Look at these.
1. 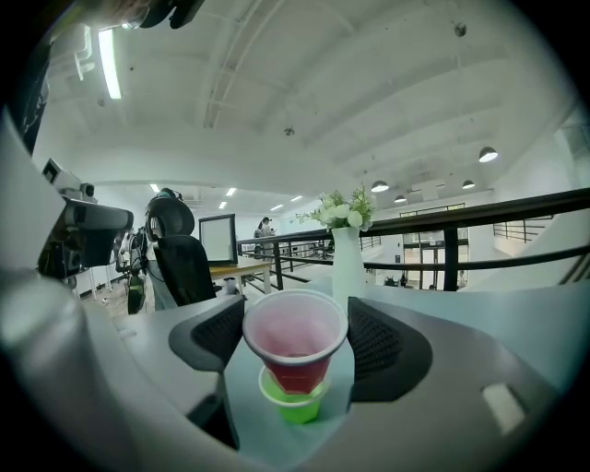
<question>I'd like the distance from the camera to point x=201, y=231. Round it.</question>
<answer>1.2m.</answer>
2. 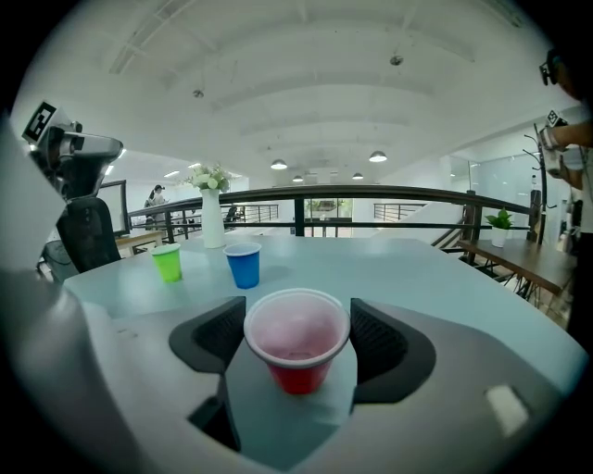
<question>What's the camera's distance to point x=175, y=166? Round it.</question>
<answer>4.4m.</answer>
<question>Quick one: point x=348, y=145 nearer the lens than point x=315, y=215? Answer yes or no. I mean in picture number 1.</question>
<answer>No.</answer>
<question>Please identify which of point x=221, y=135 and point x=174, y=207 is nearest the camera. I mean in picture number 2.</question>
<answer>Point x=174, y=207.</answer>
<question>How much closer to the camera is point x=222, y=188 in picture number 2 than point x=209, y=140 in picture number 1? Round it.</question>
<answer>1.8m.</answer>
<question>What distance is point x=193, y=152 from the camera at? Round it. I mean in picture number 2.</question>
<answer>2.9m.</answer>
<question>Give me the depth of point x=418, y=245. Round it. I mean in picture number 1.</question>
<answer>5.5m.</answer>
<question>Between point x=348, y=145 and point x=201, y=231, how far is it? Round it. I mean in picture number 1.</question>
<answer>4.2m.</answer>
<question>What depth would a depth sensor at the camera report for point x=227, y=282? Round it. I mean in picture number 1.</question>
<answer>2.5m.</answer>
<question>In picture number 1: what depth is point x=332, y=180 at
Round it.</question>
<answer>4.8m.</answer>
